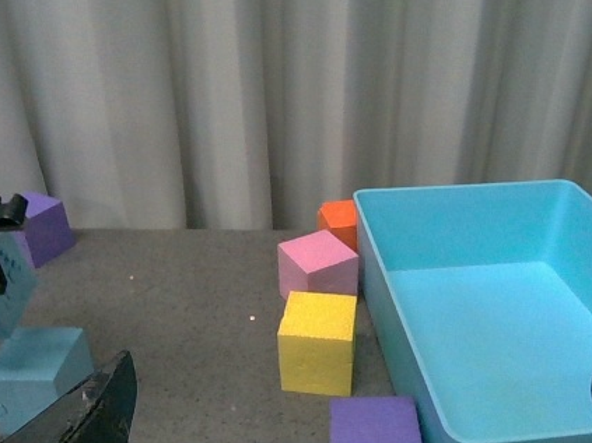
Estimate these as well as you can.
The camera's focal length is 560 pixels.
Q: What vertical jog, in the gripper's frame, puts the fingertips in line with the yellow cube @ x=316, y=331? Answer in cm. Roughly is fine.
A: 21 centimetres down.
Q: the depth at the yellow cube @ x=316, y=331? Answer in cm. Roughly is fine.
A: 44 centimetres.
